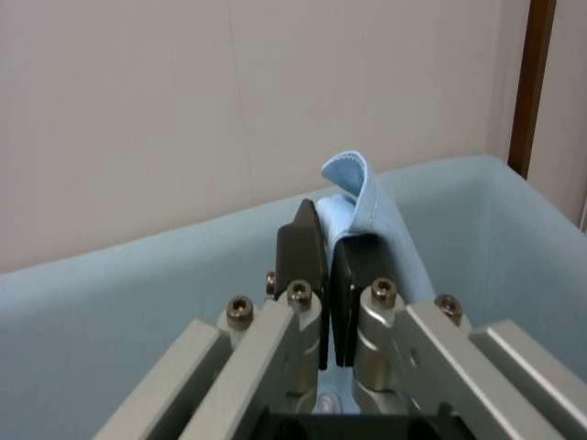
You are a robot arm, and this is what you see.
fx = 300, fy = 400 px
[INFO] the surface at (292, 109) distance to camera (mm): 730
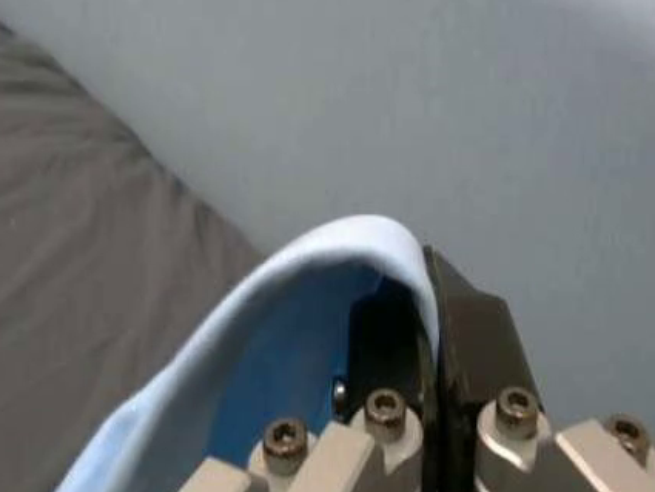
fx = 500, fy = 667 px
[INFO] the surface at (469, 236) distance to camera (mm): 513
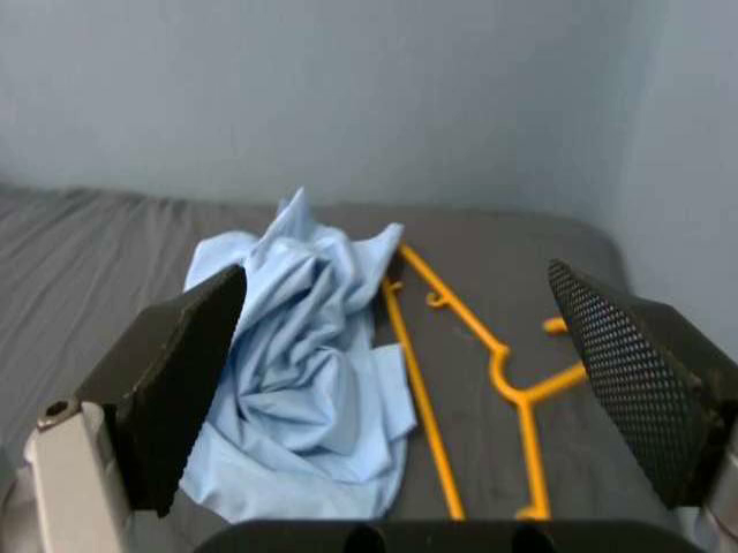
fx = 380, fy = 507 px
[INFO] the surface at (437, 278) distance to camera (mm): 515
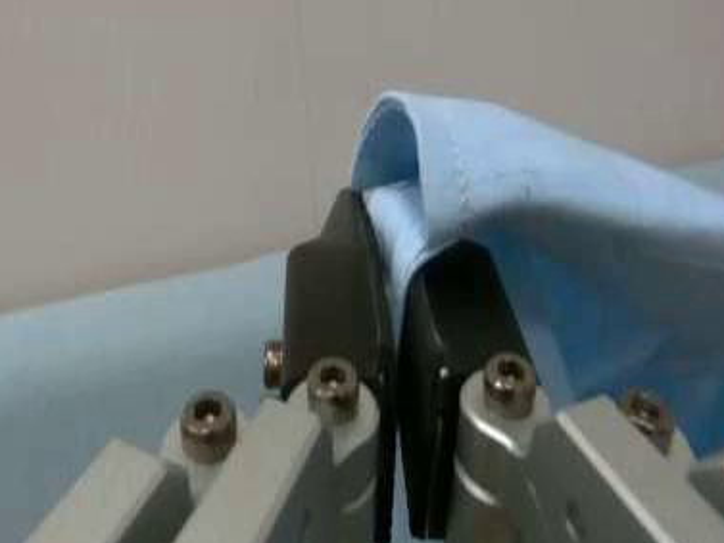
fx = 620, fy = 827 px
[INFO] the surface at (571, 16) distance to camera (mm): 745
